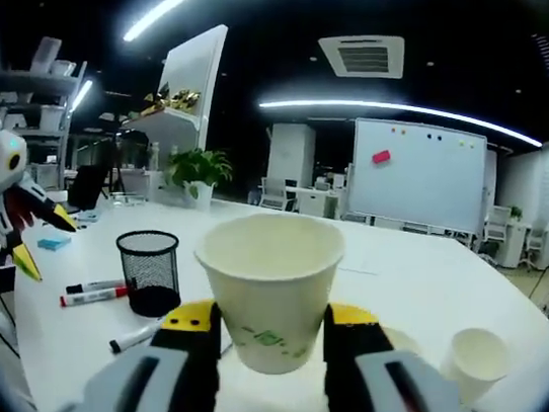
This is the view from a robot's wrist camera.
### Nearer to camera: the spot at (372, 99), or the spot at (338, 67)?
spot at (338, 67)

### which one closer to camera, the spot at (335, 101) or the spot at (189, 298)?
spot at (189, 298)

### whether the spot at (390, 218) is farther from the viewer than the spot at (170, 45)
(yes/no)
No.

